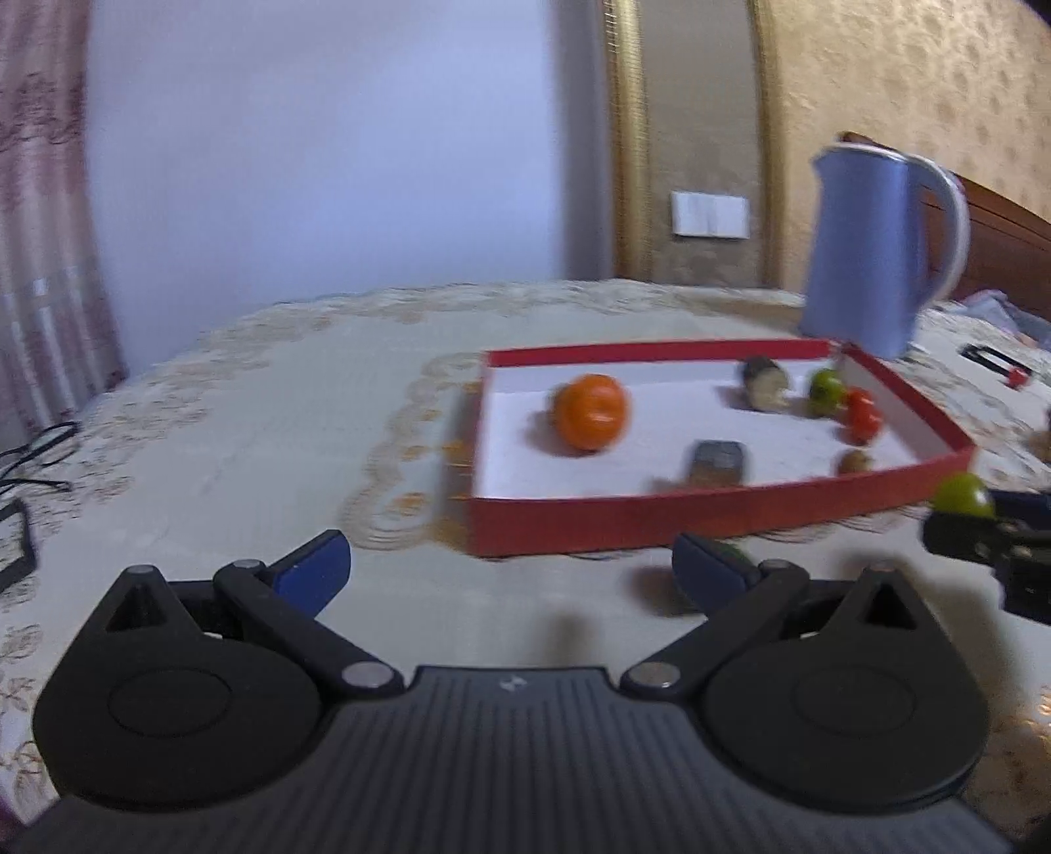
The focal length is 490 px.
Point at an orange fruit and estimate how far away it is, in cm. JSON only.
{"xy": [589, 410], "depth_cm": 28.3}
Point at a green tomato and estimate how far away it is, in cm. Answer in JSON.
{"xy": [826, 395], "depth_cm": 30.6}
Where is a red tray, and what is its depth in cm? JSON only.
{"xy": [607, 499], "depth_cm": 20.4}
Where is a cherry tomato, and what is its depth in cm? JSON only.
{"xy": [862, 416], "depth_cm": 28.1}
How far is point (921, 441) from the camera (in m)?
0.263
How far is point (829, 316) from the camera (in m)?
0.465
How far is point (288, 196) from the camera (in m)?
0.897
